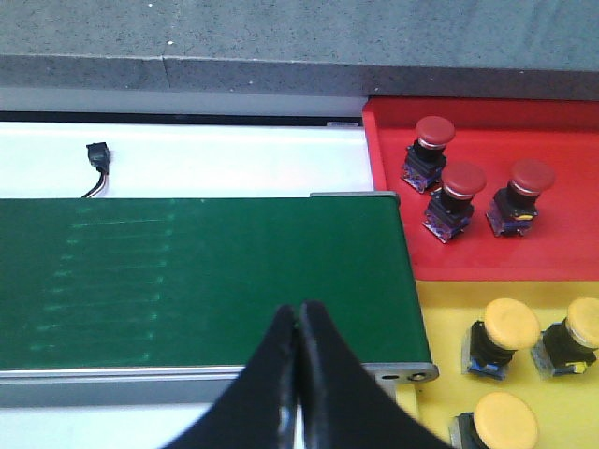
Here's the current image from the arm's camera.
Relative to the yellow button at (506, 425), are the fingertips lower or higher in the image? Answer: Higher
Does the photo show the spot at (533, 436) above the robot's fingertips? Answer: No
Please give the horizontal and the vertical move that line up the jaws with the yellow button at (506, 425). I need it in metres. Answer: 0.121 m to the right, 0.144 m down
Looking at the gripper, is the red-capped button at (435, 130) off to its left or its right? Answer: Right
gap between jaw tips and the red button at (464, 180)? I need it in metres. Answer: About 0.326 m
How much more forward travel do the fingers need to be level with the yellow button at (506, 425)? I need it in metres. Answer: About 0.118 m
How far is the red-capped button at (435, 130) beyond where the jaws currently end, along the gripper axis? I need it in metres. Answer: About 0.347 m
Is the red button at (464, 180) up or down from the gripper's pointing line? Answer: Down
